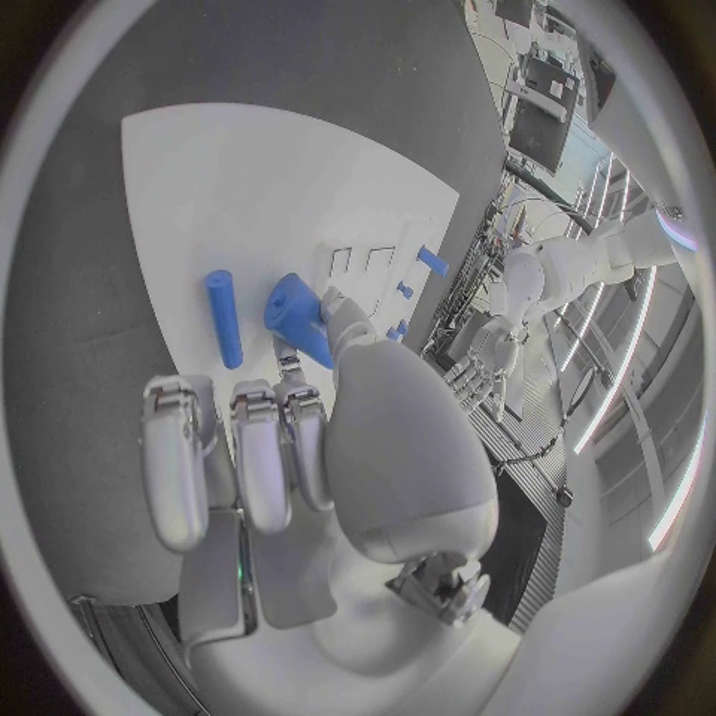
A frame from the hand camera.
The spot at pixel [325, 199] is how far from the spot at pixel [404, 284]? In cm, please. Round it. distance from the spot at pixel [404, 284] to the spot at pixel [325, 199] is roughly 19 centimeters
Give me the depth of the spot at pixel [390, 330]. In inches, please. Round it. The z-distance from the camera to the spot at pixel [390, 330] is 13 inches.
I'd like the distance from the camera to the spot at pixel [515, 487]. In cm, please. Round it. The distance from the camera to the spot at pixel [515, 487] is 92 centimeters.
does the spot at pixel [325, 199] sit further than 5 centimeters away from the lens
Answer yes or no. Yes
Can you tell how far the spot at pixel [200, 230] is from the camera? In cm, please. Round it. The depth of the spot at pixel [200, 230] is 7 centimeters.
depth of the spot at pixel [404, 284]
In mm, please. The distance from the camera to the spot at pixel [404, 284] is 280 millimeters.
